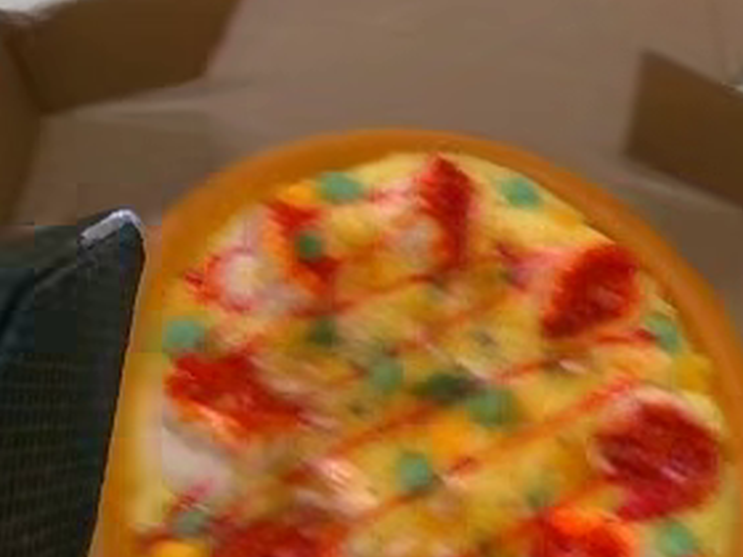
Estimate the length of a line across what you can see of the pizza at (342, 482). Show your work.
Actual size ≈ 14.4 cm
Edges: (127, 538), (713, 386)
Apparent size = √((713 − 127)² + (538 − 386)²) = 605 px
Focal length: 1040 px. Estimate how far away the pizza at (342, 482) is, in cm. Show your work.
Depth = focal length × actual size / apparent size = 1040 × 14.4 / 605 = 24.8 cm
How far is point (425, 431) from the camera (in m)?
0.24
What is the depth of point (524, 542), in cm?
23.2
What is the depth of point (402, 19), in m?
0.33
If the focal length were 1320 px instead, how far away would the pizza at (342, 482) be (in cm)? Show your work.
Depth = focal length × actual size / apparent size = 1320 × 14.4 / 605 = 31.4 cm
